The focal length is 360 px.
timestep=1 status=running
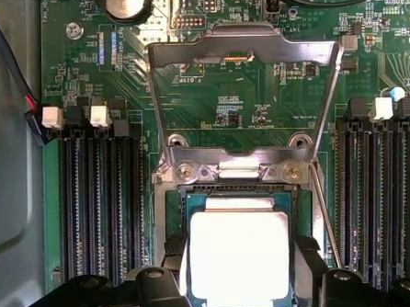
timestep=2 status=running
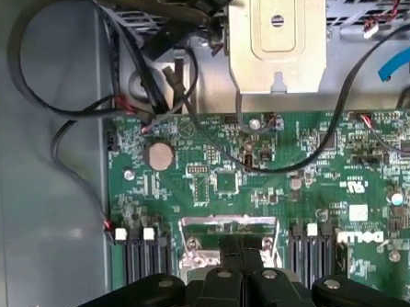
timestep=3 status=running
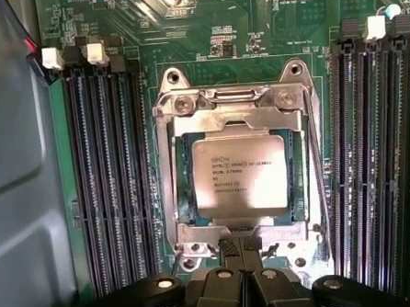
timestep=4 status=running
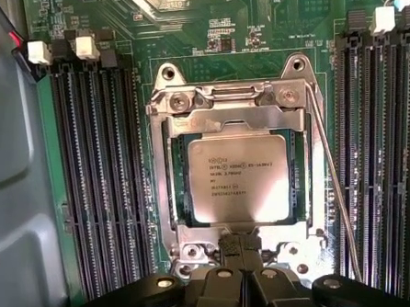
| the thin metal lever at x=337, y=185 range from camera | 16.0 cm |
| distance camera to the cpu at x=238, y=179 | 15.8 cm |
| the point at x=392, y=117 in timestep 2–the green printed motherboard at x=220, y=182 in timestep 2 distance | 13.3 cm |
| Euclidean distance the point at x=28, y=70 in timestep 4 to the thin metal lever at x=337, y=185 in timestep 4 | 14.3 cm |
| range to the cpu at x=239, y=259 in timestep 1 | 15.7 cm |
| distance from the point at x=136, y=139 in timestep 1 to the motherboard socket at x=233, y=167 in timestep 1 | 4.6 cm |
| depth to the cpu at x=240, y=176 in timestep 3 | 16.7 cm |
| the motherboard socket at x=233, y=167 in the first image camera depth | 15.8 cm |
